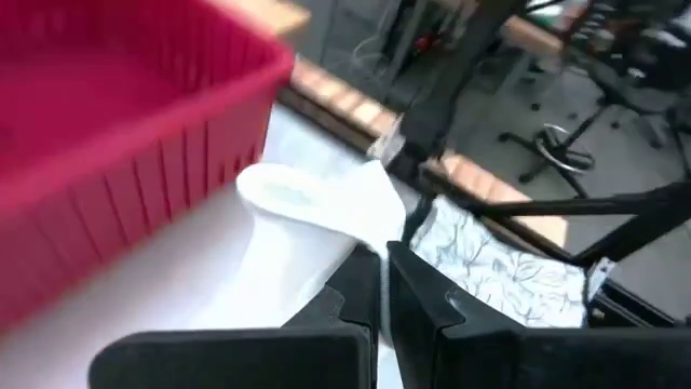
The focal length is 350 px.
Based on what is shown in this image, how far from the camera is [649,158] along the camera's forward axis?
3076 millimetres

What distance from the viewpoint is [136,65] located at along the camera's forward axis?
62.5 centimetres

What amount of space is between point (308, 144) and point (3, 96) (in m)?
0.466

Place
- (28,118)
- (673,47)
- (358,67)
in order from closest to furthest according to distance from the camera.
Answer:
(28,118) → (673,47) → (358,67)

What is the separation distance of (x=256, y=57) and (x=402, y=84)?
2042 mm

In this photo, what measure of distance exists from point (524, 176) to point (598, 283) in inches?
74.85

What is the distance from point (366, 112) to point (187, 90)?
1.256ft

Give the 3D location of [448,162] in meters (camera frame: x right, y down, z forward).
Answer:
(0.221, -0.078, 0.774)

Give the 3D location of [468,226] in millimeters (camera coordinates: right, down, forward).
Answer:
(210, 50, 615)

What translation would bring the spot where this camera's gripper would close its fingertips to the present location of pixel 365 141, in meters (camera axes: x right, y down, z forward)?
(0.025, -0.139, 0.627)

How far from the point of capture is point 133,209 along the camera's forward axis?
0.368 meters

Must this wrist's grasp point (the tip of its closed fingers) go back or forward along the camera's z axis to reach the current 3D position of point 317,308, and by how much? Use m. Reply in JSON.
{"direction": "back", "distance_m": 0.044}

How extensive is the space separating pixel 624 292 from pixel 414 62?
2270 mm

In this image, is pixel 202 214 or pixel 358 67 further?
pixel 358 67

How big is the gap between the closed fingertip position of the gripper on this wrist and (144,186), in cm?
33.0

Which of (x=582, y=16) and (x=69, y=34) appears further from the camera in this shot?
(x=582, y=16)

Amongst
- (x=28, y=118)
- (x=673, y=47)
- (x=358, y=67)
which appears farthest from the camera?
(x=358, y=67)

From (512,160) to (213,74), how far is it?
229.1 centimetres

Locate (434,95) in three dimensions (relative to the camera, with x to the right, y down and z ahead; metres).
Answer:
(0.145, -0.173, 0.590)

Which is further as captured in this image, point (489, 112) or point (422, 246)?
point (489, 112)

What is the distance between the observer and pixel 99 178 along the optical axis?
293 millimetres

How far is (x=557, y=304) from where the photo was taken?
0.561m

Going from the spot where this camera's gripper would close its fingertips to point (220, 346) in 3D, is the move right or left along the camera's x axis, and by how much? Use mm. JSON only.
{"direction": "left", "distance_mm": 23}

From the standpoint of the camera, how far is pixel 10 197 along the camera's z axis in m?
0.244

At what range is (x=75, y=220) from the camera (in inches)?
12.11

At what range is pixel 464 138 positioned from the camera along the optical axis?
2.382 meters

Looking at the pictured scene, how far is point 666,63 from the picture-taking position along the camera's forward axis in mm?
1602
